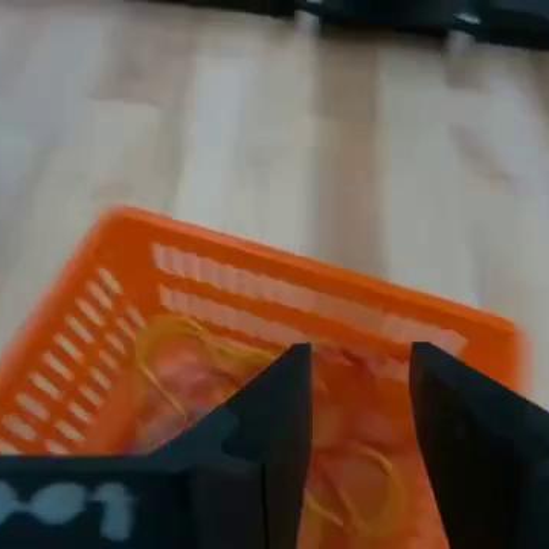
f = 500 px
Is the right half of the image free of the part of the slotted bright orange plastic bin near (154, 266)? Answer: Yes.
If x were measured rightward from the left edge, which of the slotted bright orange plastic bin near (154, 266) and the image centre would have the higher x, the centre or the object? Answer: The centre.
